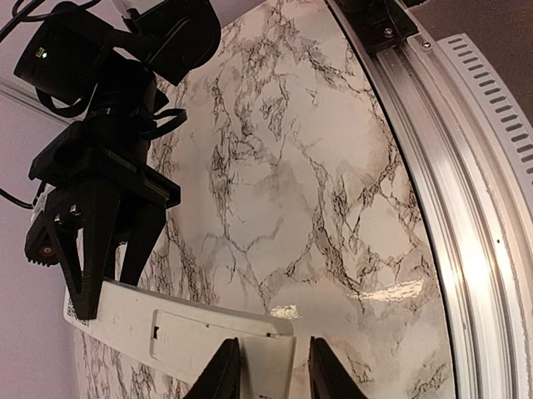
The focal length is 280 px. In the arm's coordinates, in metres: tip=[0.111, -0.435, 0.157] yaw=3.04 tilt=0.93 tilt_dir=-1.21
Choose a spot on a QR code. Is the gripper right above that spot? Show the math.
QR code: at (71, 312)
Spot straight below the gripper: (274, 351)
Offset right in the image ≈ -0.132 m
Offset up in the image ≈ 0.006 m
Image right, in the arm's axes = (cos(yaw), sin(yaw)) = (cos(3.04), sin(3.04)) = (-0.995, 0.101)
Image up, in the arm's axes = (-sin(yaw), cos(yaw)) = (-0.101, -0.995)
Move = offset right · image right + offset up · image up = -0.132 · (-0.995, 0.101) + 0.006 · (-0.101, -0.995) = (0.131, -0.019) m
New position = tip + move = (0.111, -0.435) + (0.131, -0.019) = (0.242, -0.454) m
Length of the move = √(0.131² + (-0.019)²) = 0.132 m
Lined up (within 0.02 m)? 0.132 ≥ 0.02, so no
